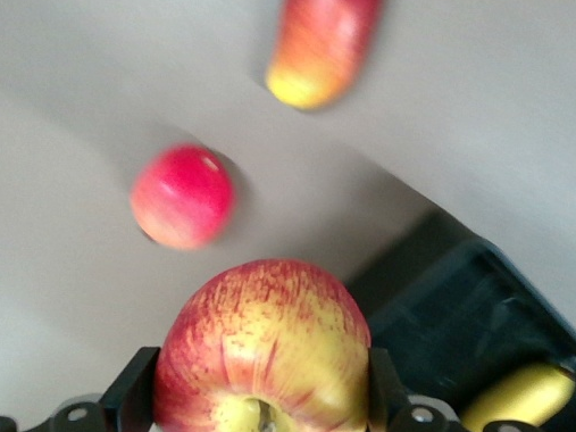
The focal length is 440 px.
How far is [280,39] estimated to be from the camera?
30.9 cm

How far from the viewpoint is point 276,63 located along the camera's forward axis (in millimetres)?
314

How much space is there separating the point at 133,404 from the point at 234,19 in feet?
0.965

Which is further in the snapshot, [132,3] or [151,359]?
[132,3]

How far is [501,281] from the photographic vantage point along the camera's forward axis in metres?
0.401

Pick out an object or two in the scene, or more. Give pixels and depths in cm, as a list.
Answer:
- apple (264, 374): 12.5 cm
- round fruit (184, 197): 31.6 cm
- tray (468, 299): 40.9 cm
- mango (330, 21): 28.4 cm

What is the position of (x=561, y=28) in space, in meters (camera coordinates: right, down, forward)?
(0.207, -0.142, 0.328)

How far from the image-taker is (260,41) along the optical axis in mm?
343

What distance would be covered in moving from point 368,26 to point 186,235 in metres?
0.196

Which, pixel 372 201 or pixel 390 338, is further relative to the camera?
pixel 390 338

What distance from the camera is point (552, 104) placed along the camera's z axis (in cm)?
34.7

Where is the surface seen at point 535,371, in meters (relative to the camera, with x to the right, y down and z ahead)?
(0.231, 0.144, 0.406)

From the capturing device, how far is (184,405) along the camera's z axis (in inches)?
5.18

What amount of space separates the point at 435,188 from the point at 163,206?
22.5 centimetres

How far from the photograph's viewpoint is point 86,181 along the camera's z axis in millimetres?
389

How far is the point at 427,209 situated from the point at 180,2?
0.263m

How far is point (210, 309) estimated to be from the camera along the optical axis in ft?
0.450

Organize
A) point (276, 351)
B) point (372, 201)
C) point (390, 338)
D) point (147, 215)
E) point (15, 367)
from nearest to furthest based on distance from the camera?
point (276, 351)
point (147, 215)
point (372, 201)
point (390, 338)
point (15, 367)
